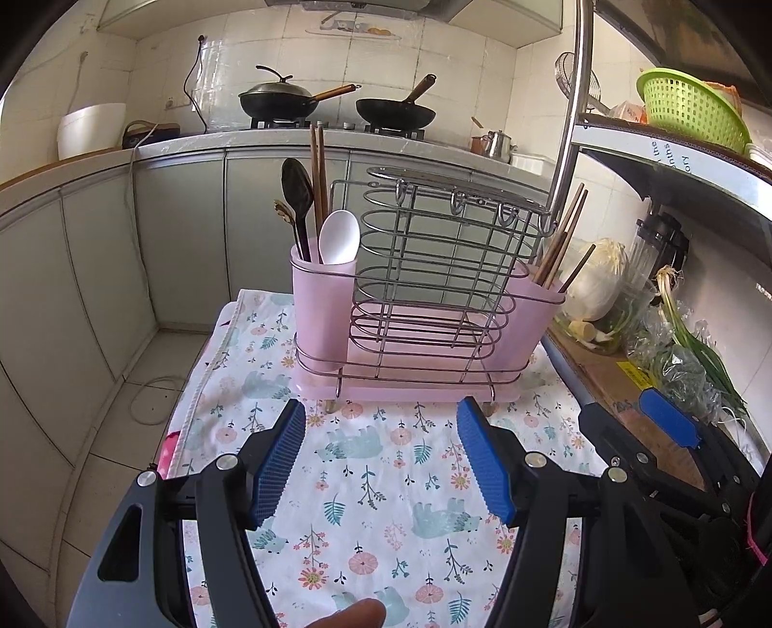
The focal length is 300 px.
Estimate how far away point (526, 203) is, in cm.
21.0
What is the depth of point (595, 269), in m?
0.408
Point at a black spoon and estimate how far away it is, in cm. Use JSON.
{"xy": [296, 184], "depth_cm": 22.9}
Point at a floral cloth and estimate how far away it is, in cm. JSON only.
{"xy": [381, 513], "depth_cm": 22.5}
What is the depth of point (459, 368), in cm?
33.8
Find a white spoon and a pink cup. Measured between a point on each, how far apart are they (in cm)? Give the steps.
White spoon: pixel (338, 236), depth ≈ 23.7 cm
Pink cup: pixel (323, 289), depth ≈ 24.4 cm
Difference across the image ≈ 4.5 cm
Depth difference = 24.4 - 23.7 = 0.7 cm
Distance = √(difference across the image² + depth difference²) = √(4.5² + 0.7²) = 4.6 cm
